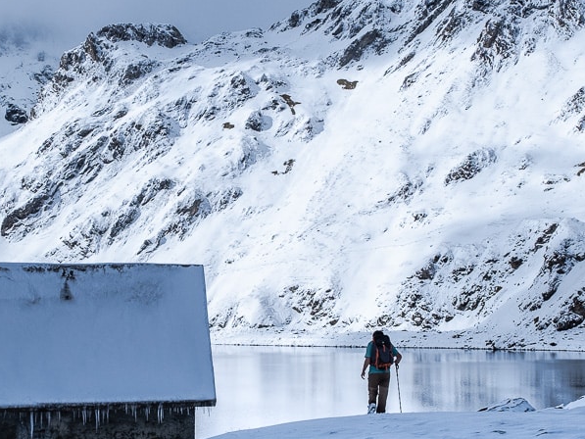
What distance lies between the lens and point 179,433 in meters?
19.0

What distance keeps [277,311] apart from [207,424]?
5048 cm

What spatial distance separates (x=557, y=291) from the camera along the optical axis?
203 feet

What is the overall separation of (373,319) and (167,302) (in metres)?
49.7

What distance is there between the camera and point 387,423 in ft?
41.5

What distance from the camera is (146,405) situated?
60.9ft

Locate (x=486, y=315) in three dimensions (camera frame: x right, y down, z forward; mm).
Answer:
(16214, 8204, 64259)

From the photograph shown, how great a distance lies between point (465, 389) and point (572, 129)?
5636cm

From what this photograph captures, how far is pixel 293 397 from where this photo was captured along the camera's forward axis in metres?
32.5

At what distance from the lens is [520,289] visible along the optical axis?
64.0m

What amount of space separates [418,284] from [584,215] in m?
14.9

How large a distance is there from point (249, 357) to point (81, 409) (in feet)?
129

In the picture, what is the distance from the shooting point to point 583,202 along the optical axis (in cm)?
6842

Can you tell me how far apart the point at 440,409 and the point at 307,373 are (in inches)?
628

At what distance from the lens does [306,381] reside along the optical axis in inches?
1527

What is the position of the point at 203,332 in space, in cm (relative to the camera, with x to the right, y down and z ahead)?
(-252, 319, 2058)

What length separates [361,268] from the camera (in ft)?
249

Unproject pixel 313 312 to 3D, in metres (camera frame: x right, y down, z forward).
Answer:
(1.94, 9.38, 74.67)
